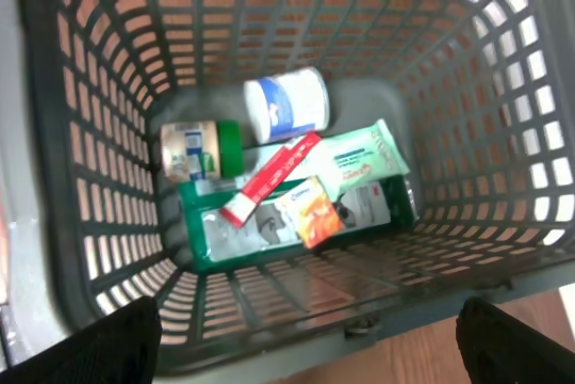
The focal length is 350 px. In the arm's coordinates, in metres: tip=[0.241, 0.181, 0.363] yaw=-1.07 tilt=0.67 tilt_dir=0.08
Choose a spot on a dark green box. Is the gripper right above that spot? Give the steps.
Dark green box: at (231, 240)
Spot straight below the gripper: (220, 260)
Gap right in the image ≈ 0.013 m
Gap up in the image ≈ 0.024 m
Image right, in the arm's axes = (cos(yaw), sin(yaw)) = (cos(-1.07), sin(-1.07)) = (0.480, -0.877)
Image up, in the arm's axes = (-sin(yaw), cos(yaw)) = (0.877, 0.480)
Move = gap right × image right + gap up × image up = 0.013 × (0.480, -0.877) + 0.024 × (0.877, 0.480) = (0.027, 0.000) m
Goal = tip + move = (0.241, 0.181) + (0.027, 0.000) = (0.268, 0.181) m
Length of the move = √(0.027² + 0.000²) = 0.027 m
Lined up (within 0.02 m)? 0.027 ≥ 0.02, so no
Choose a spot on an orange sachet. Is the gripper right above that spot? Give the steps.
Orange sachet: at (314, 211)
Spot straight below the gripper: (220, 260)
Gap right in the image ≈ 0.106 m
Gap up in the image ≈ 0.059 m
Image right, in the arm's axes = (cos(yaw), sin(yaw)) = (cos(-1.07), sin(-1.07)) = (0.480, -0.877)
Image up, in the arm's axes = (-sin(yaw), cos(yaw)) = (0.877, 0.480)
Move = gap right × image right + gap up × image up = 0.106 × (0.480, -0.877) + 0.059 × (0.877, 0.480) = (0.103, -0.065) m
Goal = tip + move = (0.241, 0.181) + (0.103, -0.065) = (0.344, 0.116) m
Length of the move = √(0.103² + (-0.065)²) = 0.122 m
Lined up (within 0.02 m)? 0.122 ≥ 0.02, so no
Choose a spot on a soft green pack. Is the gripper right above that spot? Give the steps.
Soft green pack: at (367, 160)
Spot straight below the gripper: (220, 260)
Gap right in the image ≈ 0.184 m
Gap up in the image ≈ 0.131 m
Image right, in the arm's axes = (cos(yaw), sin(yaw)) = (cos(-1.07), sin(-1.07)) = (0.480, -0.877)
Image up, in the arm's axes = (-sin(yaw), cos(yaw)) = (0.877, 0.480)
Move = gap right × image right + gap up × image up = 0.184 × (0.480, -0.877) + 0.131 × (0.877, 0.480) = (0.203, -0.098) m
Goal = tip + move = (0.241, 0.181) + (0.203, -0.098) = (0.444, 0.083) m
Length of the move = √(0.203² + (-0.098)²) = 0.225 m
Lined up (within 0.02 m)? 0.225 ≥ 0.02, so no
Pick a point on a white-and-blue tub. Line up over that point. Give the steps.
White-and-blue tub: at (288, 105)
Spot straight below the gripper: (220, 260)
Gap right in the image ≈ 0.063 m
Gap up in the image ≈ 0.175 m
Image right, in the arm's axes = (cos(yaw), sin(yaw)) = (cos(-1.07), sin(-1.07)) = (0.480, -0.877)
Image up, in the arm's axes = (-sin(yaw), cos(yaw)) = (0.877, 0.480)
Move = gap right × image right + gap up × image up = 0.063 × (0.480, -0.877) + 0.175 × (0.877, 0.480) = (0.184, 0.029) m
Goal = tip + move = (0.241, 0.181) + (0.184, 0.029) = (0.425, 0.210) m
Length of the move = √(0.184² + 0.029²) = 0.186 m
Already lined up (within 0.02 m)? 0.186 ≥ 0.02, so no
